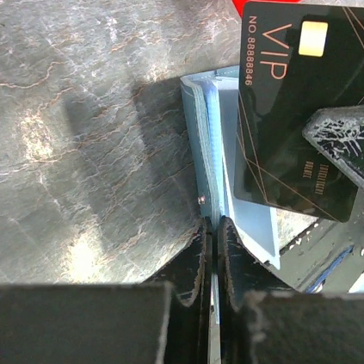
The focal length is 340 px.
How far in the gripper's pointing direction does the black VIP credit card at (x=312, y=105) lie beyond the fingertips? The remaining forward travel before the fingers are even with the black VIP credit card at (x=312, y=105) is 22 millimetres.
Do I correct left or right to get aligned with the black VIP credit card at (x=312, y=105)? The black VIP credit card at (x=312, y=105) is positioned to the gripper's right.
